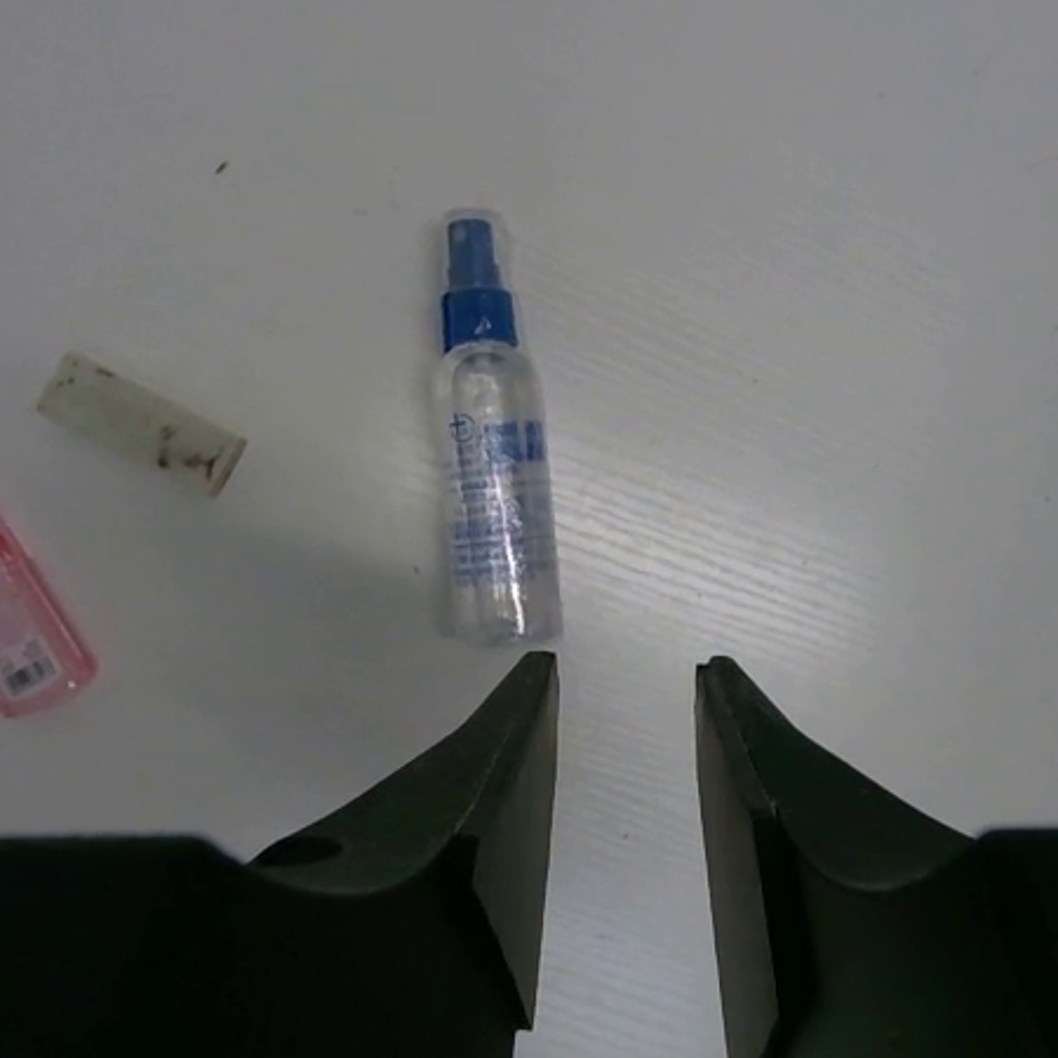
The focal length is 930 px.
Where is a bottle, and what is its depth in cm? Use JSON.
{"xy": [501, 548], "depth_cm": 27.3}
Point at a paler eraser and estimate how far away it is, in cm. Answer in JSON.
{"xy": [90, 398], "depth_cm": 26.9}
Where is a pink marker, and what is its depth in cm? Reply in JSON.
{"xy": [31, 661], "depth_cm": 26.1}
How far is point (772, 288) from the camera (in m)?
0.313
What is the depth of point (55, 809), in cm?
27.3
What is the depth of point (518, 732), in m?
0.108
